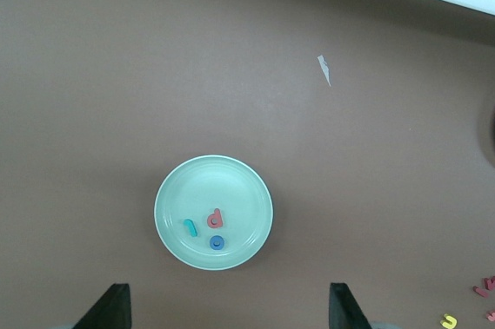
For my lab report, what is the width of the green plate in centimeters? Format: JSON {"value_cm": 20}
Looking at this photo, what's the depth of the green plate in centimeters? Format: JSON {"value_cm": 58}
